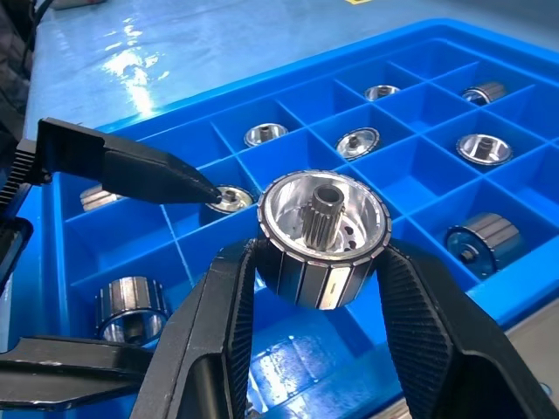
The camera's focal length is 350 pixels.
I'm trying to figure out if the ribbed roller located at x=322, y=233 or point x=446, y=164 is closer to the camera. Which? Should be the ribbed roller located at x=322, y=233.
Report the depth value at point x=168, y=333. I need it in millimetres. Roughly 63 millimetres.
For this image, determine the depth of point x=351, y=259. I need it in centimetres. The depth is 8.5 centimetres.
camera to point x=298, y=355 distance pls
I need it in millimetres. 171 millimetres or so.
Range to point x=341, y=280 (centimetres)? The camera is 8.7 centimetres from point x=341, y=280.
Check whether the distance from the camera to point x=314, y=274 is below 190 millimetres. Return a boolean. true
